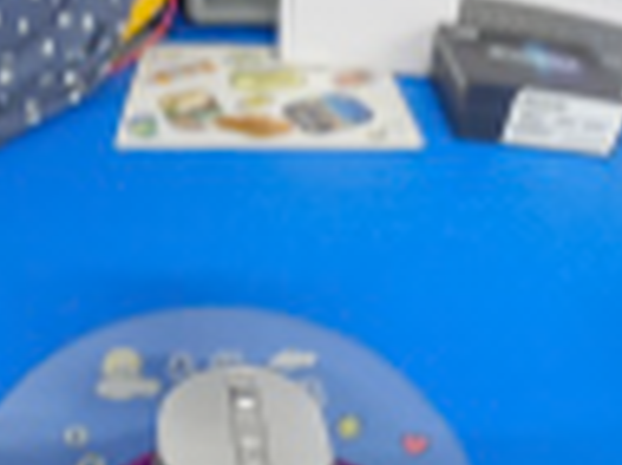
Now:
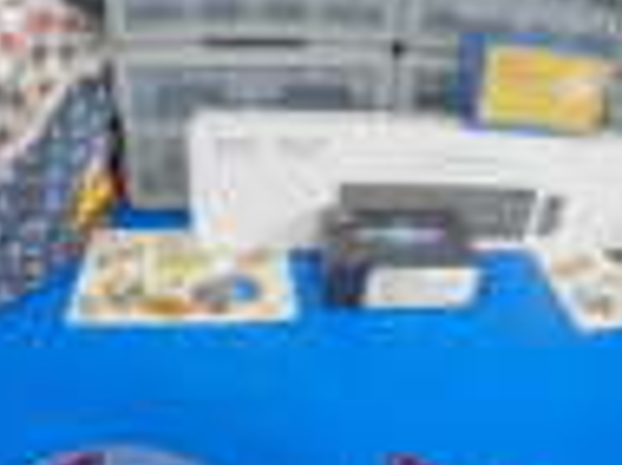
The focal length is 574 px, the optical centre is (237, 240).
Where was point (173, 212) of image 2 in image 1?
[246, 27]
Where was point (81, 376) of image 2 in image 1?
[142, 213]
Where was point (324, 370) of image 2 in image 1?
[472, 211]
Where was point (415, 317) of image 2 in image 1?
[557, 160]
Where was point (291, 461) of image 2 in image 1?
[457, 329]
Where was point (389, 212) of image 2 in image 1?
[517, 36]
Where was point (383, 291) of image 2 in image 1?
[525, 121]
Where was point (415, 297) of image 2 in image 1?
[558, 135]
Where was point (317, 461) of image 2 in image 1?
[490, 329]
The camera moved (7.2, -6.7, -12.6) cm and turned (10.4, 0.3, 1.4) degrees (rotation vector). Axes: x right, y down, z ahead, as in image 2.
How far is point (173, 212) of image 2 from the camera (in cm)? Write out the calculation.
Same point in image 1: (246, 27)
Lens distortion: too large to triangulate
Depth by eye ≈ 65.6 cm
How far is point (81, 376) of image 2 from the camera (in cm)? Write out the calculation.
Same point in image 1: (142, 213)
Lens distortion: too large to triangulate
Depth by eye ≈ 45.3 cm
